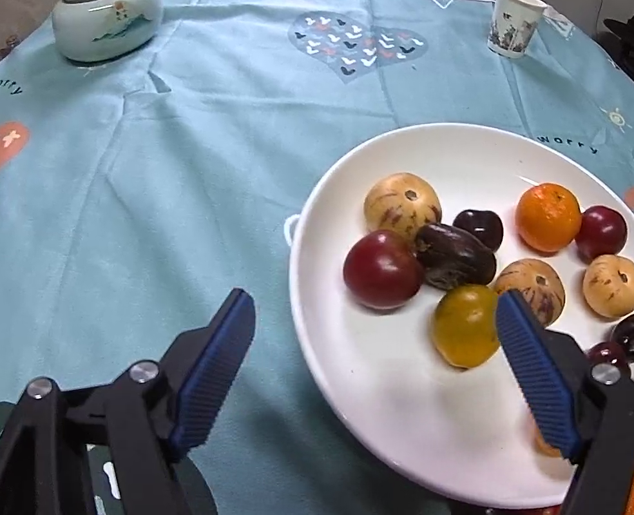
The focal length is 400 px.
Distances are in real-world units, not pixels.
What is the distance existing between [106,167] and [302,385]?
0.21m

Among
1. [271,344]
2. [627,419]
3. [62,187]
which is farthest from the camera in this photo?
[62,187]

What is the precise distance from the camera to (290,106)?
1.039 ft

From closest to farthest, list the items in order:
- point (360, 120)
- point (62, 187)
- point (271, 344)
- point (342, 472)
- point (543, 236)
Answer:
point (342, 472) < point (271, 344) < point (543, 236) < point (62, 187) < point (360, 120)

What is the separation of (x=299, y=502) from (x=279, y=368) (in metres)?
0.07

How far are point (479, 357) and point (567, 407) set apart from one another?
4.58 inches

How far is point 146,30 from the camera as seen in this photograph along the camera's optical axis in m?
0.35

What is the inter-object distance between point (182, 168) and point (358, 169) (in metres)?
0.13

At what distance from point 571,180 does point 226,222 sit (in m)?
0.25

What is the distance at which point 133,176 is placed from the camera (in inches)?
10.20

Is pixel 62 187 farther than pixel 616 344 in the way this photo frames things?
Yes

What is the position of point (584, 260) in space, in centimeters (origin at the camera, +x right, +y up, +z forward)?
(18.8, -0.9, 23.6)

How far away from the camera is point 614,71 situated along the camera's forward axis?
1.343 ft

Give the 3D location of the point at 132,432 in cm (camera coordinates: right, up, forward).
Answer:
(-3.6, -3.5, 6.5)

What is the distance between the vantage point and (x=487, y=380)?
192 millimetres

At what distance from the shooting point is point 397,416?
0.18 m

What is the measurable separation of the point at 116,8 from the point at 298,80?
8.24 inches

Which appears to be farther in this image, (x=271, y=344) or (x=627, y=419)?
(x=271, y=344)

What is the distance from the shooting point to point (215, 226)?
24.2 centimetres

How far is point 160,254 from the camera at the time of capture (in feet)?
0.75

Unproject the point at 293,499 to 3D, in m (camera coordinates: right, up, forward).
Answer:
(-0.015, -0.114, 0.160)

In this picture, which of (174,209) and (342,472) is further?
(174,209)

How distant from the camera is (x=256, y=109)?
1.020 ft
